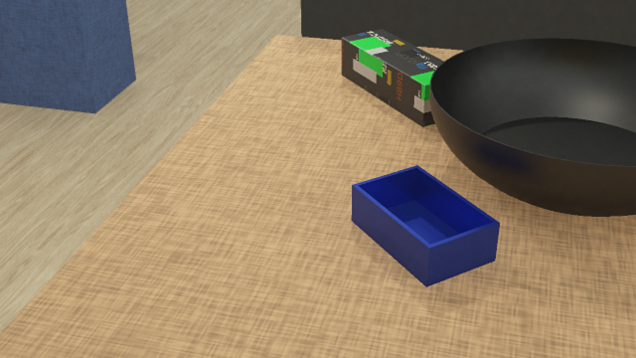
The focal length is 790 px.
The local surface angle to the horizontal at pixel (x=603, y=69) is 69 degrees.
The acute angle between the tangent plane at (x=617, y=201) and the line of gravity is 30 degrees.
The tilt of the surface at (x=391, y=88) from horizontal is 90 degrees.
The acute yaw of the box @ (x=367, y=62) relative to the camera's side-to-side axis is 61 degrees.
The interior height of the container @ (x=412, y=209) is 2.7 cm.
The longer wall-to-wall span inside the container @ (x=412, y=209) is 8.2 cm.
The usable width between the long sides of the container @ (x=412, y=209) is 5.0 cm.
